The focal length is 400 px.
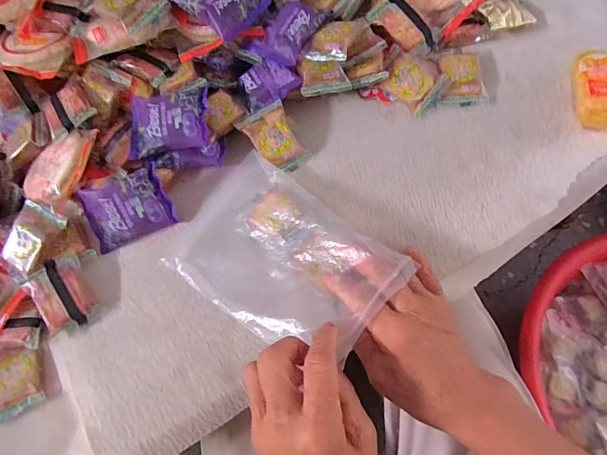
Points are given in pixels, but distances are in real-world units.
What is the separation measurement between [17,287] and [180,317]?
0.155m

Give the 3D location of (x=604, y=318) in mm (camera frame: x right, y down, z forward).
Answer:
(494, 149, 655)

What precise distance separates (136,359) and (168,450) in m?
0.078

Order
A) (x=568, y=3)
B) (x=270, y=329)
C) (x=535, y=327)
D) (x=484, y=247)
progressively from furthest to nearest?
1. (x=535, y=327)
2. (x=568, y=3)
3. (x=484, y=247)
4. (x=270, y=329)

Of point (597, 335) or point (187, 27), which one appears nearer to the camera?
point (187, 27)

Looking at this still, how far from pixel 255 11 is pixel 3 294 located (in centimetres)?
35.9

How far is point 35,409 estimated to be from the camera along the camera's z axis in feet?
1.132

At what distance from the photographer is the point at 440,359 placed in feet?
0.892

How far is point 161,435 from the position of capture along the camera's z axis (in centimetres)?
31.4

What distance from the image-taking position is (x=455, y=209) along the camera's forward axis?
0.368m

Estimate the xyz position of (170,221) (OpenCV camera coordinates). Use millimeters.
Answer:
(-129, -6, 388)

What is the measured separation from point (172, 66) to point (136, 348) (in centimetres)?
27.9

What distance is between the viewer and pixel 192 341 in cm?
34.3

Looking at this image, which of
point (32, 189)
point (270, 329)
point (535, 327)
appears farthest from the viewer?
point (535, 327)

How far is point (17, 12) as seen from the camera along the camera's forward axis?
370 mm

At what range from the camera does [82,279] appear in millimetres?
367

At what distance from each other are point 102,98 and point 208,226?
16.9 centimetres

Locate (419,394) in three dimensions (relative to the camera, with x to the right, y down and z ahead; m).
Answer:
(0.079, 0.114, 0.272)

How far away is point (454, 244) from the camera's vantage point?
1.158 ft

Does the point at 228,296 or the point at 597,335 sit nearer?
the point at 228,296

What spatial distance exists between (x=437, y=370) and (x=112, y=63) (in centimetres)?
41.2

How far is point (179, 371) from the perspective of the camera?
334 mm

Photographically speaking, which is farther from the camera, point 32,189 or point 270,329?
point 32,189
